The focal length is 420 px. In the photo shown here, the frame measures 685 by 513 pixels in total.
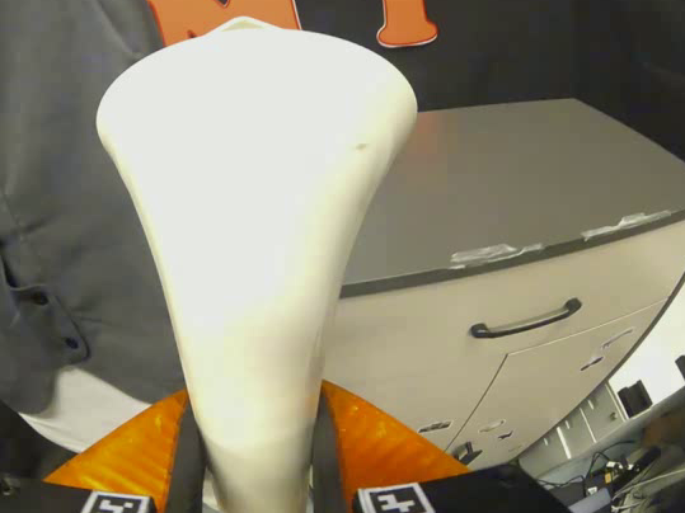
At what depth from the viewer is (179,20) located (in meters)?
0.739

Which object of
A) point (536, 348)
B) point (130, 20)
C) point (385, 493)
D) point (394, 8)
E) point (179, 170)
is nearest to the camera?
point (385, 493)

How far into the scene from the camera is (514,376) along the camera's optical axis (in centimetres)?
51.7

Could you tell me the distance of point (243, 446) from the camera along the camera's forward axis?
0.110 m

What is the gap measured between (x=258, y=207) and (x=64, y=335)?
0.429 m

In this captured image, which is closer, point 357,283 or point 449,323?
point 357,283

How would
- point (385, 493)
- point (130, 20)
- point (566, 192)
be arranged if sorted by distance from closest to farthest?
point (385, 493), point (130, 20), point (566, 192)

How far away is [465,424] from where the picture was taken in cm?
62.2

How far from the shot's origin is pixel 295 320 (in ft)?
0.373

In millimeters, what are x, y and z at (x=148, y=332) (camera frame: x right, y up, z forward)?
(-207, -99, 412)

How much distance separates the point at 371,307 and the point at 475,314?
0.361 ft

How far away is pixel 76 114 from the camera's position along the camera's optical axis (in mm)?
282

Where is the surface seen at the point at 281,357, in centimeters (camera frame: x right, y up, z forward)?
(-1.6, -3.3, 11.3)

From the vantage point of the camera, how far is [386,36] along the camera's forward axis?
91.4 cm

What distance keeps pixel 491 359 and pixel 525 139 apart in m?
0.310

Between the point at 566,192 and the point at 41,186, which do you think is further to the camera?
the point at 566,192

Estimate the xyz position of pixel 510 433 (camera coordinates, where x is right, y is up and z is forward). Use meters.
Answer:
(0.363, -0.417, 0.737)

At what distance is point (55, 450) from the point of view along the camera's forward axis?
1183 millimetres

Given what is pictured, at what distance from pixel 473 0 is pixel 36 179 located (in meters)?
1.121

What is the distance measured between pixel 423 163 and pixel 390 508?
0.434 m

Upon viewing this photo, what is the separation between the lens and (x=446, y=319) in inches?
15.02

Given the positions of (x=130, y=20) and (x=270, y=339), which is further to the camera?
(x=130, y=20)

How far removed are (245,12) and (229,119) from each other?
90.4 cm
